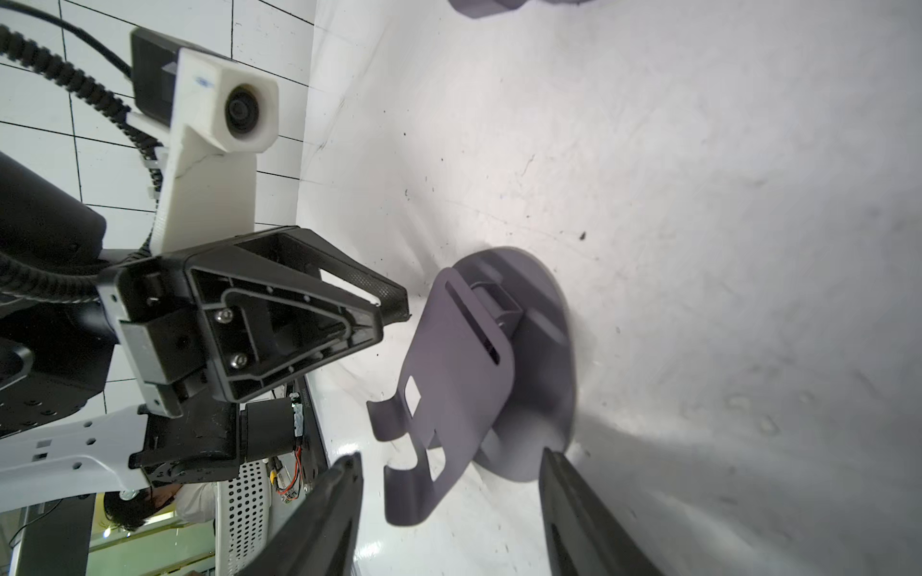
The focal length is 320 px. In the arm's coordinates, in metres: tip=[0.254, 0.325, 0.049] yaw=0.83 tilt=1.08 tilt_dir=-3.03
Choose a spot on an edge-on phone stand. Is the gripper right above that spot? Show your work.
Edge-on phone stand: pixel (488, 363)
Where the gripper would land: (526, 451)
Error right in the image ≈ 0.002 m
Error up in the image ≈ 0.029 m
Image right, in the arm's axes = (cos(yaw), sin(yaw)) = (cos(0.83), sin(0.83)) = (0.675, 0.738)
Image up, in the arm's axes = (-sin(yaw), cos(yaw)) = (-0.738, 0.675)
Move = error right × image right + error up × image up = 0.002 × (0.675, 0.738) + 0.029 × (-0.738, 0.675) = (-0.020, 0.021) m
Goal = tip + move = (0.254, 0.325) + (-0.020, 0.021) = (0.234, 0.346) m
Distance to move = √((-0.020)² + 0.021²) = 0.029 m
Lined up (within 0.02 m)? 0.029 ≥ 0.02, so no
